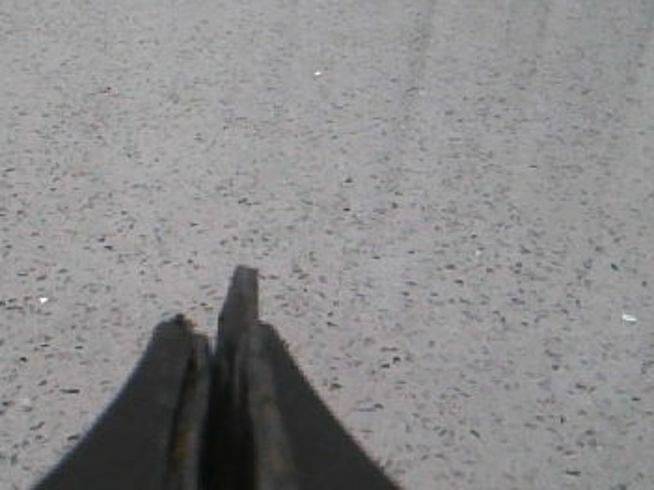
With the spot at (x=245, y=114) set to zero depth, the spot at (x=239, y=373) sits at -249 millimetres.
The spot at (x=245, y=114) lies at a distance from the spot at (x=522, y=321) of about 144 millimetres.
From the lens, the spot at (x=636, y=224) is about 311 millimetres away.
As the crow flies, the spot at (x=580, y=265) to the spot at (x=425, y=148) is 81 millimetres.
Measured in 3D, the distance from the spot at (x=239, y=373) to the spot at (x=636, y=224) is 237 millimetres.
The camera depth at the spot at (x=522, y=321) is 256 millimetres.
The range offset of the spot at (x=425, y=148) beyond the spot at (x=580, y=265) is 59 millimetres.
